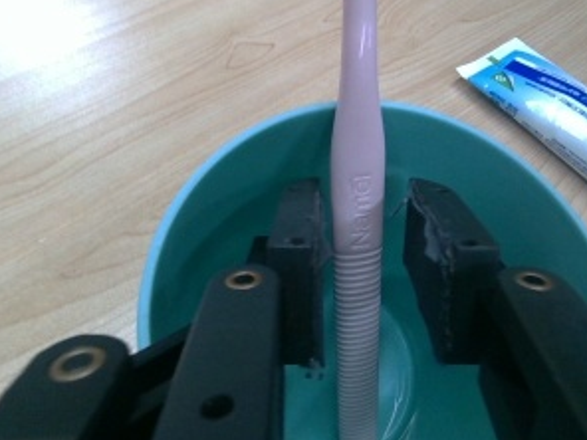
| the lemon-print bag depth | not in frame |
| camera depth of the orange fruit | orange fruit not visible |
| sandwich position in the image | not visible |
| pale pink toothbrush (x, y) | column 359, row 183 |
